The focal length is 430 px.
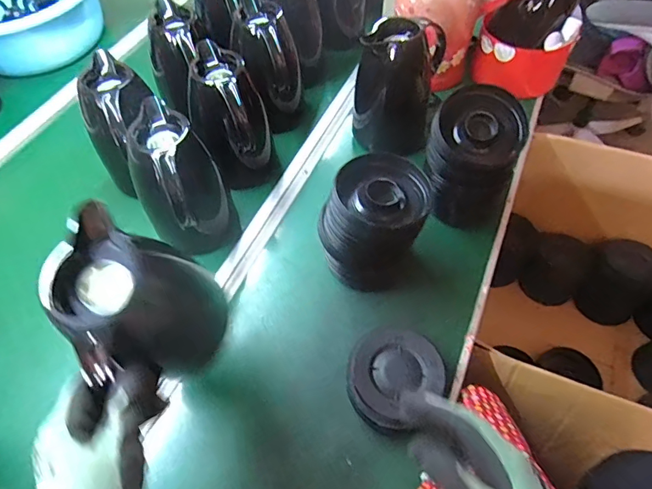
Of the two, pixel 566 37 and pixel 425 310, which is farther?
pixel 566 37

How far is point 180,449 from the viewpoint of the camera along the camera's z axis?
20.35 inches

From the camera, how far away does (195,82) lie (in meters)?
0.624

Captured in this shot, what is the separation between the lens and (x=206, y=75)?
63.4cm

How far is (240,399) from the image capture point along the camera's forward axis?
0.547m

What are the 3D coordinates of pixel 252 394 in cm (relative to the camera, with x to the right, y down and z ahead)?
(-9.5, 19.3, 55.0)

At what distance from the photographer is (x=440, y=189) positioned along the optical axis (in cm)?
64.3

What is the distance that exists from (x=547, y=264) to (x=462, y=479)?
0.833 meters

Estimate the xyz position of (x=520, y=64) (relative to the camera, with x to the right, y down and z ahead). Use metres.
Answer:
(0.362, -0.337, 0.810)

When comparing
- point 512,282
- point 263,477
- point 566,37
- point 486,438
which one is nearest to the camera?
point 486,438

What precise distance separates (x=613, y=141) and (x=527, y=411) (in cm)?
198.9

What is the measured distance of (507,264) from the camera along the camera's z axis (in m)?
1.061

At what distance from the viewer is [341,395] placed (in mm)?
541

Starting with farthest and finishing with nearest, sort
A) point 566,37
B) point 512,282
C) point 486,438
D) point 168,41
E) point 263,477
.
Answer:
point 512,282, point 566,37, point 168,41, point 263,477, point 486,438

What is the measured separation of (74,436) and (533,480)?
321 millimetres

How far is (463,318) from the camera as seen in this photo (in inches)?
23.86

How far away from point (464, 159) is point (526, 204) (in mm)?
517

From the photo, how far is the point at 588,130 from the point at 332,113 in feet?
4.885

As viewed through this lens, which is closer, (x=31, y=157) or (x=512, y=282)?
(x=31, y=157)

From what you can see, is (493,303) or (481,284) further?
(493,303)

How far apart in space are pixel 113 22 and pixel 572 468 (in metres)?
1.339

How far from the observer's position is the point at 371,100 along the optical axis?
0.718m

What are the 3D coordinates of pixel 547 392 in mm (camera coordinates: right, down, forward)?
(303, 202, 594)
